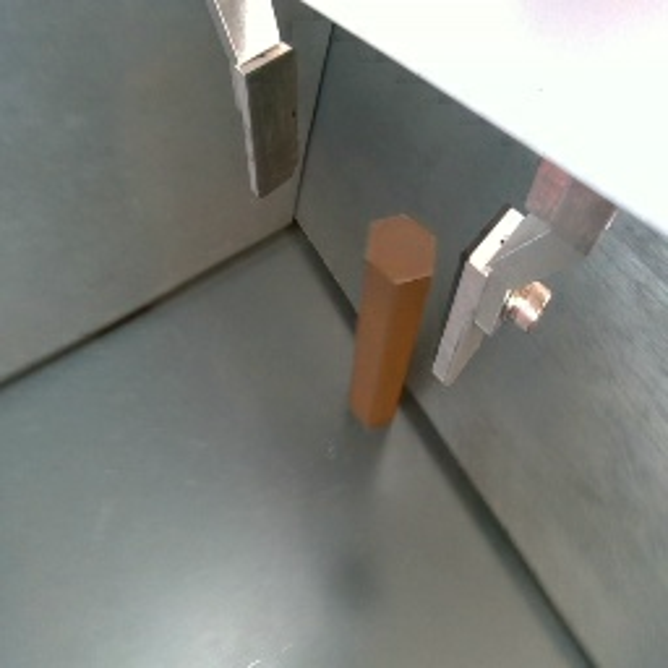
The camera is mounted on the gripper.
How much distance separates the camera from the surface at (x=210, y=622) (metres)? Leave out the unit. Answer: 0.200
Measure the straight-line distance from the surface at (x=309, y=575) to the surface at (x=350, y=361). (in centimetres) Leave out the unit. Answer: 10.4
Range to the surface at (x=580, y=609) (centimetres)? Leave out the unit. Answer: 19.4
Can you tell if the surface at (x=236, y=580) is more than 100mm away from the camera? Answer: yes
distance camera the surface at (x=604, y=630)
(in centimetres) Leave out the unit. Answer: 18.9
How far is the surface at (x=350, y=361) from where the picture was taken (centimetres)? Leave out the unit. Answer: 27.3
